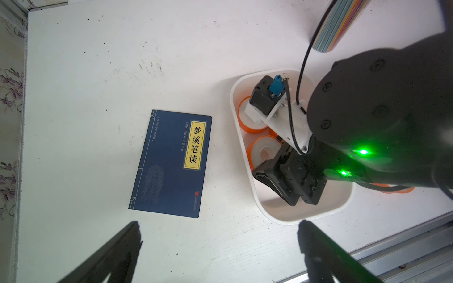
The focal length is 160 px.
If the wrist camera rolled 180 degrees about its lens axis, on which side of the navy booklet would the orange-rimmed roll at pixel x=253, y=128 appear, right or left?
left

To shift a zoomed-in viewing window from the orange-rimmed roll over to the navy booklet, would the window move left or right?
left

